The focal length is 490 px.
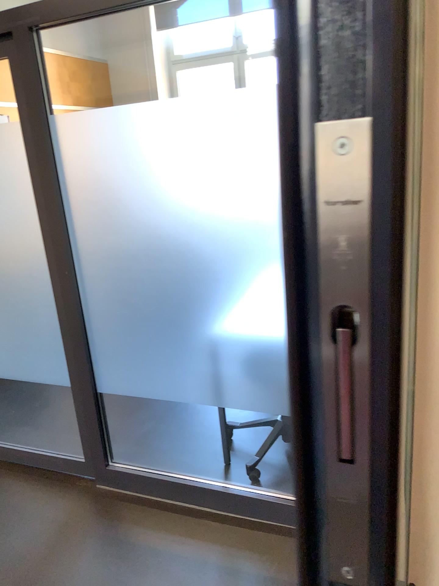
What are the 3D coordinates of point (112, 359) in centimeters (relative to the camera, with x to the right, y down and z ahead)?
(-48, 33, 221)

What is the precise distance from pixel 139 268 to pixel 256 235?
20.8 inches

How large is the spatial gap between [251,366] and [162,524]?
832 mm

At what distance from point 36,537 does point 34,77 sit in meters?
1.92

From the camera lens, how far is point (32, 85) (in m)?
1.92

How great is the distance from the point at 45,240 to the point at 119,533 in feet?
4.28

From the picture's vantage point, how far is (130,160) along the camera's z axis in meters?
1.87

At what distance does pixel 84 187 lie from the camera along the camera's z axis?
1985mm

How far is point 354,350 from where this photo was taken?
11.9 inches

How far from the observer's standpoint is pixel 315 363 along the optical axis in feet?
0.99

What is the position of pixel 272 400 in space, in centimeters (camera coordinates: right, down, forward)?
(21, 46, 196)

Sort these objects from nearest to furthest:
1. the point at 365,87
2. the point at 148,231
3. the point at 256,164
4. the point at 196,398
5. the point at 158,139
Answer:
the point at 365,87 → the point at 256,164 → the point at 158,139 → the point at 148,231 → the point at 196,398

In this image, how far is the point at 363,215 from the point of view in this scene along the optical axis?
28cm

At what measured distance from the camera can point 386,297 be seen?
0.28m

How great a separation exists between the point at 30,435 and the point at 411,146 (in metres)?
3.04

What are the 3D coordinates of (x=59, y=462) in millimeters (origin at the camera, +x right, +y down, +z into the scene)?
(-827, 913, 2535)

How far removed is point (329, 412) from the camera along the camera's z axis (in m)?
0.31

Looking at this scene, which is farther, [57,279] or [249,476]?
[249,476]

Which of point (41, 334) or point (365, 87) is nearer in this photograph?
point (365, 87)

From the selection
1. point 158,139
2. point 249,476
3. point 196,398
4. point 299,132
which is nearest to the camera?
point 299,132

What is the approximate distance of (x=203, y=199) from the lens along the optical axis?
1.81m

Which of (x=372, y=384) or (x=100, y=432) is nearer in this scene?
(x=372, y=384)

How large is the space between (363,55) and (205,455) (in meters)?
2.55
